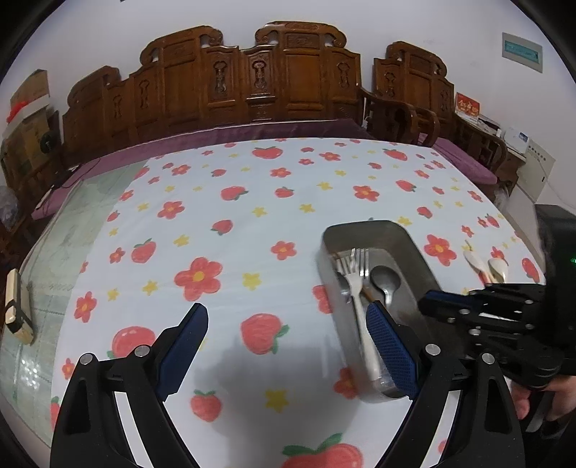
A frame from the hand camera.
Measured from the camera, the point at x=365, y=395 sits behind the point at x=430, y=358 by 4.1 in.
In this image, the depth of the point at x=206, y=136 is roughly 38.2 in.
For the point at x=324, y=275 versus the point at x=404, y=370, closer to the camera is the point at x=404, y=370.
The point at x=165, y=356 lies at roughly 2.7 in from the camera.
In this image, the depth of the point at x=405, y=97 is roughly 41.6 in.
